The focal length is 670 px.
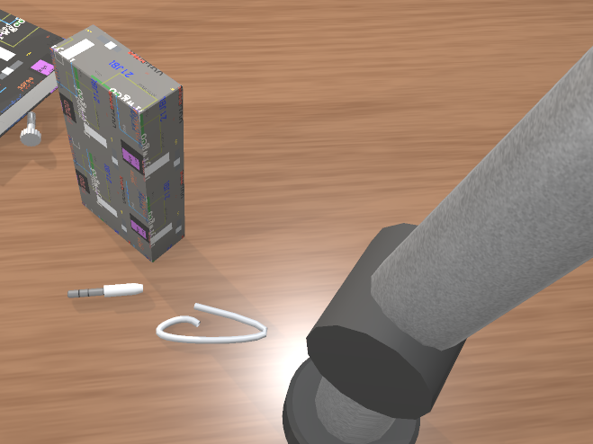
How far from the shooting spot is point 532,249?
0.846ft

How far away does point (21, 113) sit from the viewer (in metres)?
0.66

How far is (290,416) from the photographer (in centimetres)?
47.8

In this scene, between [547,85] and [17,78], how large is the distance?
0.59 meters

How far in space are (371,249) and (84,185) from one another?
0.986 ft

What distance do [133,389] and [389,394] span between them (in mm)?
230

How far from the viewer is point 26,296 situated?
54.4cm

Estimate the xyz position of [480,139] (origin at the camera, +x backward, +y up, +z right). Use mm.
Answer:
(-724, 88, 195)

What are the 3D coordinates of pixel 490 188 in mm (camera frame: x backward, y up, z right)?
(-261, 13, 75)

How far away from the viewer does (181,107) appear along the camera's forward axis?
18.58 inches

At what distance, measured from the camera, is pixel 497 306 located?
299 mm

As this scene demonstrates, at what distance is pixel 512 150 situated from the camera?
9.90 inches

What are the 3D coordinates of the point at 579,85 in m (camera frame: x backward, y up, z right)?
(-0.221, 0.044, 0.091)

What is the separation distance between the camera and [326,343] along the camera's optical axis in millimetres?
363

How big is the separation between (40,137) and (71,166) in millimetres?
45

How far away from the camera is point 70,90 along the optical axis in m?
0.48

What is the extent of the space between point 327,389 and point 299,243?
0.19m
